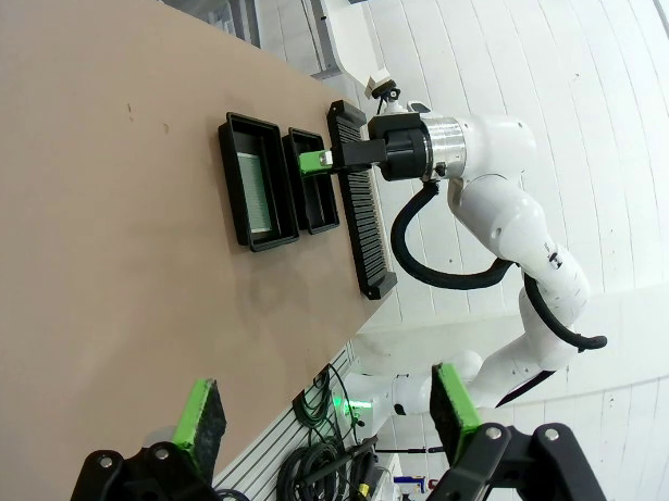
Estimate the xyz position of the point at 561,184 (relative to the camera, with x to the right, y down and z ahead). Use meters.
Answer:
(1.132, -0.336, 1.722)

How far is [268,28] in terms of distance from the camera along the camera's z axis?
2203mm

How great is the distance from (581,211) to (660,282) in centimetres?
61.8

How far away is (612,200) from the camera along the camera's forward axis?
1623 millimetres

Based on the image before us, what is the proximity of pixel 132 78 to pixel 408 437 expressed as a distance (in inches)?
92.56

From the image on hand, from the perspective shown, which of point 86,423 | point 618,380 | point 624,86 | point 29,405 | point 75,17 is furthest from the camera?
point 618,380

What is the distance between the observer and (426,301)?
2.101 meters

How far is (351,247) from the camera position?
0.903 metres

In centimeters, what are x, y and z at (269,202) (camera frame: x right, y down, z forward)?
(-10.1, -7.4, 60.1)

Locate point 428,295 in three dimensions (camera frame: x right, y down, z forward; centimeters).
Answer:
(50.9, 24.2, 209.3)

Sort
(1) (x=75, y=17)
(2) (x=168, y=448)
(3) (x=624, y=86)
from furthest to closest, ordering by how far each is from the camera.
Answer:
(3) (x=624, y=86) > (1) (x=75, y=17) > (2) (x=168, y=448)

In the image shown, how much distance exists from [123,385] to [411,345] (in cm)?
195.0

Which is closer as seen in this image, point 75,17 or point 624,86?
point 75,17

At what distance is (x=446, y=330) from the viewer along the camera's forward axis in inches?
80.10

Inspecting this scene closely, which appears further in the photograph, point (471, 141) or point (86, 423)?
point (471, 141)

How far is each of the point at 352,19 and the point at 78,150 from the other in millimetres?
1358

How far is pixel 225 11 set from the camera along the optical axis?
190.5 centimetres

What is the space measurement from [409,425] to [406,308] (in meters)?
0.733

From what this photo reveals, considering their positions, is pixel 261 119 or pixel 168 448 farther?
pixel 261 119

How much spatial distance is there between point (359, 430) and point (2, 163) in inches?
42.18

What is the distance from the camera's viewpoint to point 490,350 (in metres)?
1.942

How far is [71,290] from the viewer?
280mm

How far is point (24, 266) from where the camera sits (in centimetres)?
24.0
